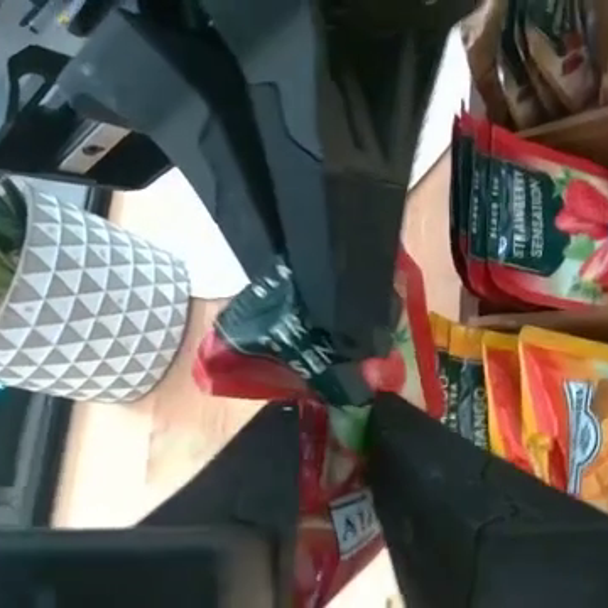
1. Quick check: fingertips to the potted green plant, along the approach axis, how far?
[A] 12 centimeters [B] 4 centimeters [C] 7 centimeters [D] 21 centimeters
D
2. For the next grasp on the potted green plant, shift left or shift right?
[A] right [B] left
B
